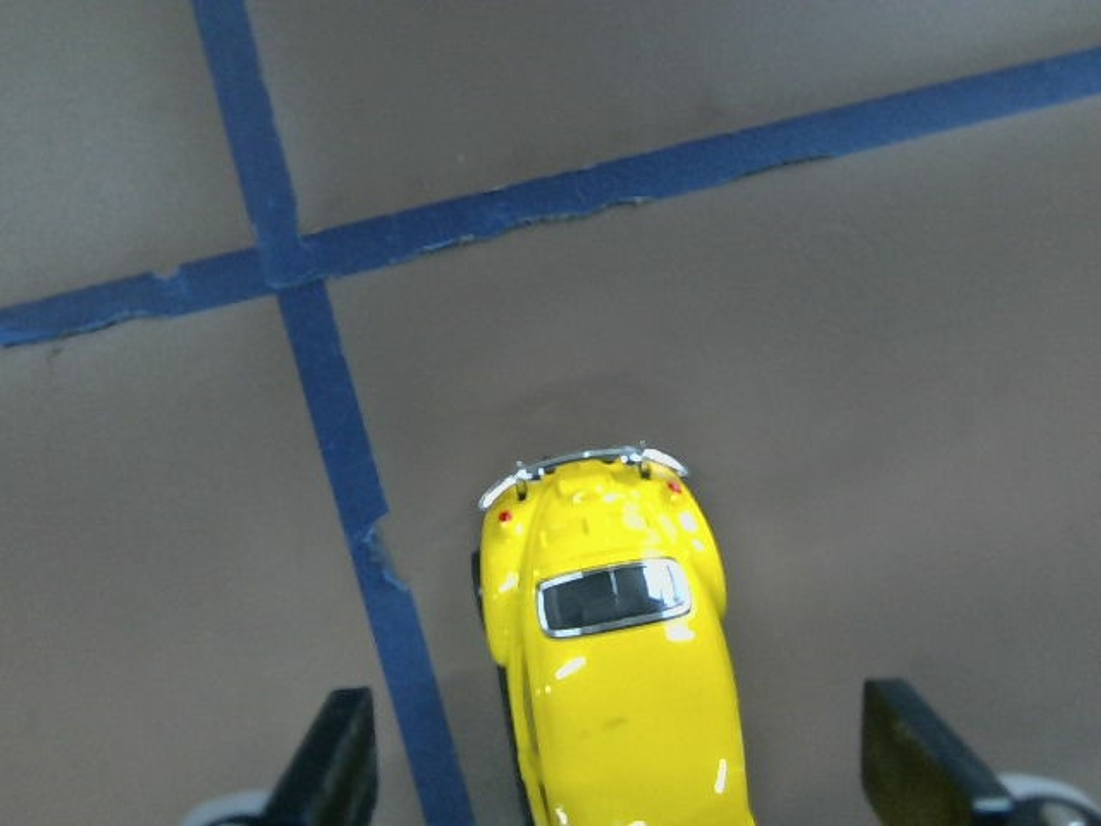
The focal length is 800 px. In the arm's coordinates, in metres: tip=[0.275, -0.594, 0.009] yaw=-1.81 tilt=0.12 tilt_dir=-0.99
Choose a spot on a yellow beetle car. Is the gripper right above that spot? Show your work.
Yellow beetle car: at (597, 567)
Where the gripper would land: (614, 706)
Offset right in the picture ≈ -0.005 m
Offset up in the picture ≈ 0.032 m
Picture right, in the arm's axes = (cos(yaw), sin(yaw)) = (cos(-1.81), sin(-1.81)) = (-0.237, -0.972)
Picture up, in the arm's axes = (-sin(yaw), cos(yaw)) = (0.972, -0.237)
Move = offset right × picture right + offset up × picture up = -0.005 × (-0.237, -0.972) + 0.032 × (0.972, -0.237) = (0.032, -0.003) m
New position = tip + move = (0.275, -0.594) + (0.032, -0.003) = (0.307, -0.597) m
Length of the move = √(0.032² + (-0.003)²) = 0.032 m
Lined up (within 0.02 m)? 0.032 ≥ 0.02, so no
